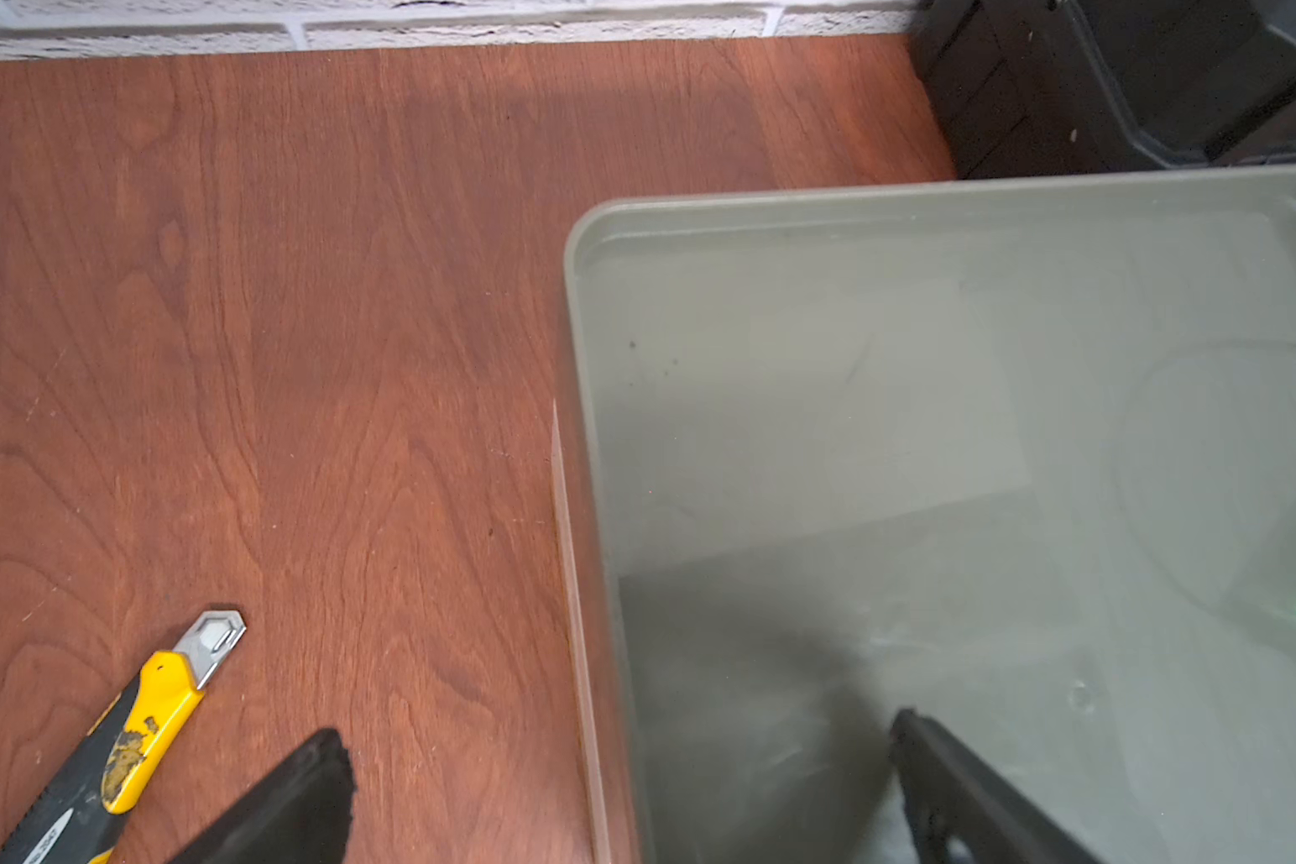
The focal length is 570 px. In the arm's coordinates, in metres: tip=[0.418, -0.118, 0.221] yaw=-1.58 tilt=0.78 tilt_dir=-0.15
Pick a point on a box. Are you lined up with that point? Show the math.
Box: pixel (971, 425)
Going straight down, the gripper lands at: (630, 741)
Offset right in the image ~ 0.074 m
Offset up in the image ~ 0.055 m
Image right, in the arm's axes = (cos(yaw), sin(yaw)) = (cos(-1.58), sin(-1.58)) = (-0.009, -1.000)
Image up, in the arm's axes = (-sin(yaw), cos(yaw)) = (1.000, -0.009)
Move = offset right * image right + offset up * image up = 0.074 * (-0.009, -1.000) + 0.055 * (1.000, -0.009) = (0.054, -0.074) m
New position = tip + move = (0.418, -0.118) + (0.054, -0.074) = (0.472, -0.192) m
Distance to move = sqrt(0.054**2 + (-0.074)**2) = 0.092 m
Lined up (within 0.02 m)? 0.092 >= 0.02, so no
